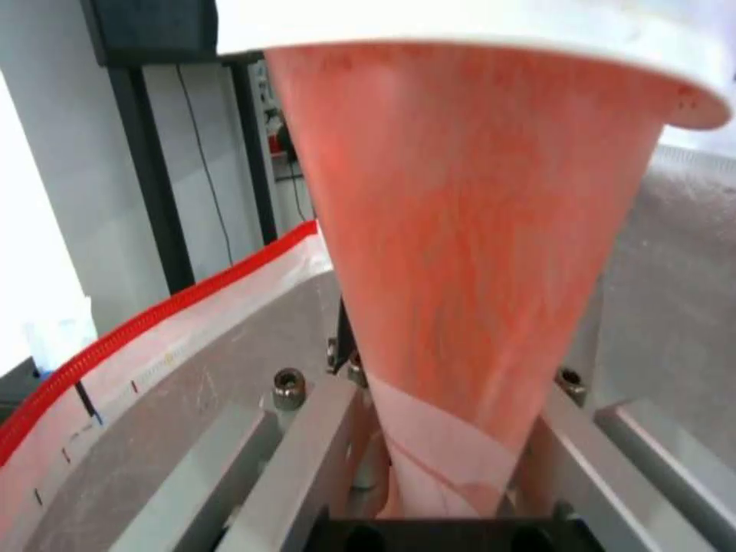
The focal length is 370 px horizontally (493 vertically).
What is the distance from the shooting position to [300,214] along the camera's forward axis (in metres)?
1.74

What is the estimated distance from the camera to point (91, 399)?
0.562ft

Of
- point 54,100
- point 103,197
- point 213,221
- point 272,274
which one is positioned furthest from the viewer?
point 213,221

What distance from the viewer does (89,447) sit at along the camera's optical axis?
0.557 feet

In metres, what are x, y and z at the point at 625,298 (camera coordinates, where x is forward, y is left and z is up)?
(0.225, -0.155, -0.010)

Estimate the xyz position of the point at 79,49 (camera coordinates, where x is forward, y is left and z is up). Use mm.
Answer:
(661, 520, 305)

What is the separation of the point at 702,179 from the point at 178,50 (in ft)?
2.29

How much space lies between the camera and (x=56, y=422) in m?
0.16

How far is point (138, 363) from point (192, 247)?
0.83 m

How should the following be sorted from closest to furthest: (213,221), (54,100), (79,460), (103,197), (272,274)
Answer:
(79,460) → (272,274) → (54,100) → (103,197) → (213,221)

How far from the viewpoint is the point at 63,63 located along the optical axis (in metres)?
0.63

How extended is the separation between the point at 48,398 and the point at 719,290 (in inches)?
12.22

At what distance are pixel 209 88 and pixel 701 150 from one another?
1.06 m

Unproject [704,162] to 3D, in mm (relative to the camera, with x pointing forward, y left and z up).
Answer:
(177, -160, 41)

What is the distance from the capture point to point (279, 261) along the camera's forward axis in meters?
0.23

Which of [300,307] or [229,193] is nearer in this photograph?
[300,307]

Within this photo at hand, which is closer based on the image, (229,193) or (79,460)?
(79,460)

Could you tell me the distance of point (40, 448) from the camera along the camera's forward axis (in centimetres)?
15.1

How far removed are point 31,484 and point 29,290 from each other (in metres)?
0.70

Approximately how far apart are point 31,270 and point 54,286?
0.133ft

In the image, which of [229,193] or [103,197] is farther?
[229,193]

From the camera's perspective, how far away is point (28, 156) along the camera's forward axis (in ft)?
1.92

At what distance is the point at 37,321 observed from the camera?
561 millimetres
